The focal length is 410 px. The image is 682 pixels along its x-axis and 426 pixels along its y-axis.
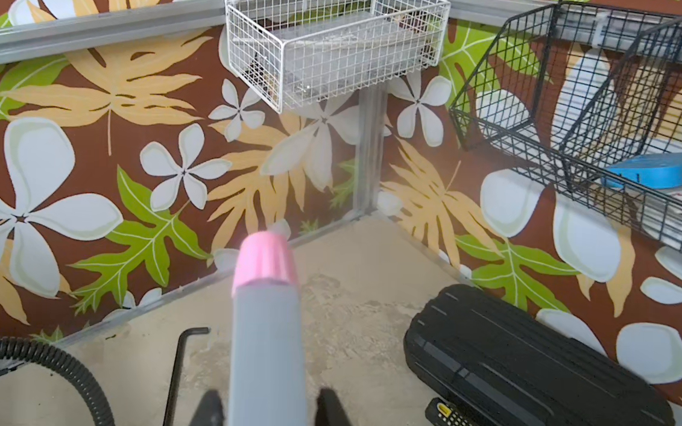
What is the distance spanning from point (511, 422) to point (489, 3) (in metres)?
0.442

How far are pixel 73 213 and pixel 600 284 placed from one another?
2.305 feet

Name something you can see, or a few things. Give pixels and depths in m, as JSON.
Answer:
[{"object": "black-handled screwdriver", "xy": [453, 425], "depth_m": 0.504}]

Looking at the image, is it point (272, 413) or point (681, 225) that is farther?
point (681, 225)

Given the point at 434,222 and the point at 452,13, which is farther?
the point at 434,222

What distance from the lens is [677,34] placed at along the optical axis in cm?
40.1

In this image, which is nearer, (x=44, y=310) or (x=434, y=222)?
(x=44, y=310)

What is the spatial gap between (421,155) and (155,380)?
541 mm

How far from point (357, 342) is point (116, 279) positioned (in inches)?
15.47

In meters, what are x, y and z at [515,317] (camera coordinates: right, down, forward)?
(0.210, 0.119, 0.573)

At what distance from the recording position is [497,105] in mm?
590

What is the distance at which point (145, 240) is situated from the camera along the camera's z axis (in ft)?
2.031

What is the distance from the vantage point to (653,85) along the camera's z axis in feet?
1.482

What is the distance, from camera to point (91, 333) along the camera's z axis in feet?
2.039

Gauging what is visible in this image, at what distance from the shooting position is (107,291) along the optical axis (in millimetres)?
619

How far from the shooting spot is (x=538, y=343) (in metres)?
0.545

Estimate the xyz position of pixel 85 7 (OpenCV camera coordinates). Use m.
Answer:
(-0.302, -0.228, 0.420)

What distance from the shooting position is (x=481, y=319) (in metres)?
0.567
